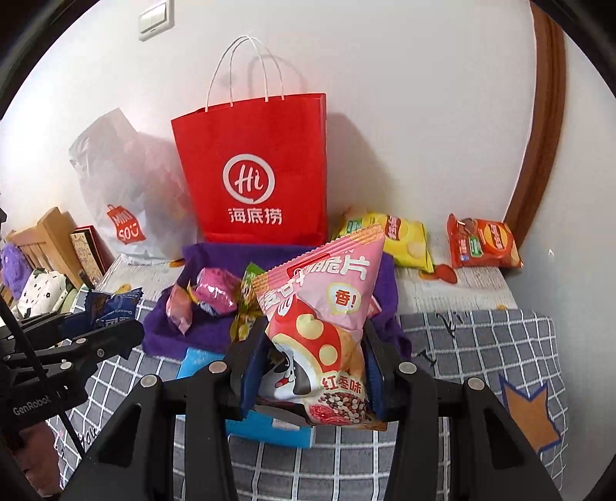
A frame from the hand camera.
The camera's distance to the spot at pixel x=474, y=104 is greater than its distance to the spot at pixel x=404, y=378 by 23 cm.
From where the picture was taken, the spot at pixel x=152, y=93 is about 30 cm away.
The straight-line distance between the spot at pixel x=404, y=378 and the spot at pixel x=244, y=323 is 23 cm.
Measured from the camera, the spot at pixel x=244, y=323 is 26 cm away.
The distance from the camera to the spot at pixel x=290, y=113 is 26 cm.
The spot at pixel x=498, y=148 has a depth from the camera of 34 cm.
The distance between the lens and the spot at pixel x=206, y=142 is 29 cm.
